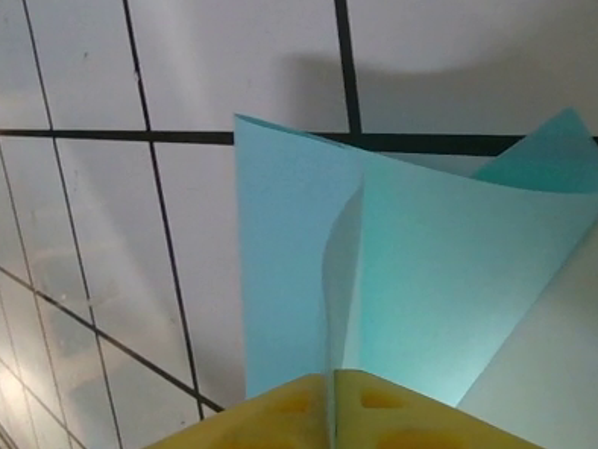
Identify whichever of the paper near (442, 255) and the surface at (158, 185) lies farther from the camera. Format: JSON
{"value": "surface at (158, 185)"}
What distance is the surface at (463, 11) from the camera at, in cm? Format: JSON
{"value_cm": 10.2}
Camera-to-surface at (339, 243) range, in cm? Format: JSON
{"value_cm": 14.2}
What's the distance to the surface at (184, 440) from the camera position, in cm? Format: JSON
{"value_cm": 7.3}
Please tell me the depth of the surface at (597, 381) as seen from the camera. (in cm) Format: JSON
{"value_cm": 10.3}
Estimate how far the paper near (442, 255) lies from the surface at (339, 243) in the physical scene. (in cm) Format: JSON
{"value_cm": 2.9}
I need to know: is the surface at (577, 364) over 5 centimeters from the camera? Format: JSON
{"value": true}
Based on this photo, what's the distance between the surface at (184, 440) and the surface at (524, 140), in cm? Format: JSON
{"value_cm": 7.1}
